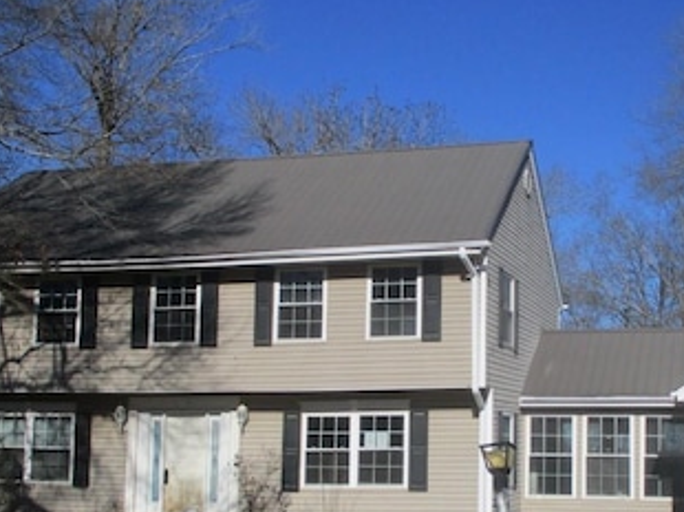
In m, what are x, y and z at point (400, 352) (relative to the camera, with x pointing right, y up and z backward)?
(1.01, -1.65, -19.84)

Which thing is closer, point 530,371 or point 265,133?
point 530,371

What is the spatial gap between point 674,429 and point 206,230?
9.77 m

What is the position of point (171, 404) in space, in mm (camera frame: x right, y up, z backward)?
(-3153, -2775, -21815)

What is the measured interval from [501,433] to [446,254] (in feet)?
12.4

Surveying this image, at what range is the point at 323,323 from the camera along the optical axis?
2055cm

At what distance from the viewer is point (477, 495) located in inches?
769

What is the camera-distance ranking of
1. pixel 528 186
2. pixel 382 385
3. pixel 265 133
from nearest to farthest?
pixel 382 385 < pixel 528 186 < pixel 265 133

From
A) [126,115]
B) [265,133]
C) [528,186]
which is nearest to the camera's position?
[528,186]

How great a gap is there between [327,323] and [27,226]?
6.62 meters

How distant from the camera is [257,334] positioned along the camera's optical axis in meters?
20.9

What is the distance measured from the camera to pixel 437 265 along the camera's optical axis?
19982mm

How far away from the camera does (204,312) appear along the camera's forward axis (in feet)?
70.1

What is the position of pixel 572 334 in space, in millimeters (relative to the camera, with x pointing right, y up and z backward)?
(5027, -1707, -24986)

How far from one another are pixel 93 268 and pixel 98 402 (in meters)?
2.57

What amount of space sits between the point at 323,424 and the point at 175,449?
304cm

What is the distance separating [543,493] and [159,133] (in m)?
12.6

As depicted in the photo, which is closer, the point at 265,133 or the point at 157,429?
the point at 157,429

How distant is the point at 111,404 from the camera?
22.1 m

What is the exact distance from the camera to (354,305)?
20419 mm

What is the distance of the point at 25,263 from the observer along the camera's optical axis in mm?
21552

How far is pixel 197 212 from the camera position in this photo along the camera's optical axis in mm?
23265
